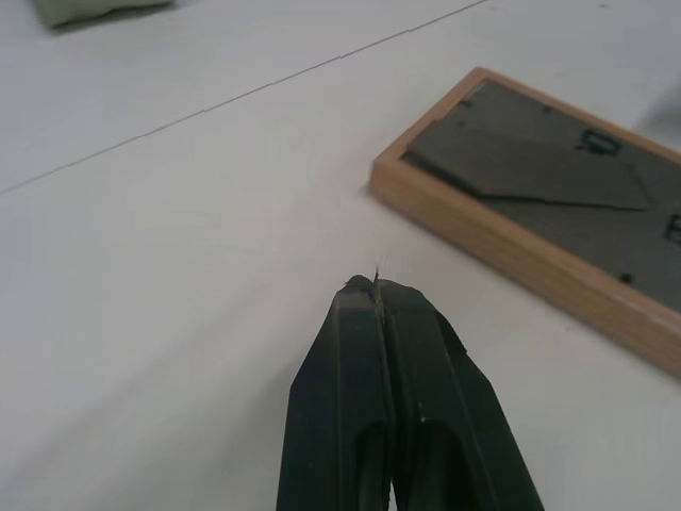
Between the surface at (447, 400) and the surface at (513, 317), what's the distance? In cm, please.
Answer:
Around 13.8 centimeters
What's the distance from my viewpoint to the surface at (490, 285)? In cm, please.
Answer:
Around 19.3 centimeters
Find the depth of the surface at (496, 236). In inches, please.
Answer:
Around 7.0 inches
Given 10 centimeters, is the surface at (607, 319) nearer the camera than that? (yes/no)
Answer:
No
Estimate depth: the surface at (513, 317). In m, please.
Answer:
Around 0.184 meters
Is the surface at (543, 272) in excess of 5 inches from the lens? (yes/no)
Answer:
Yes
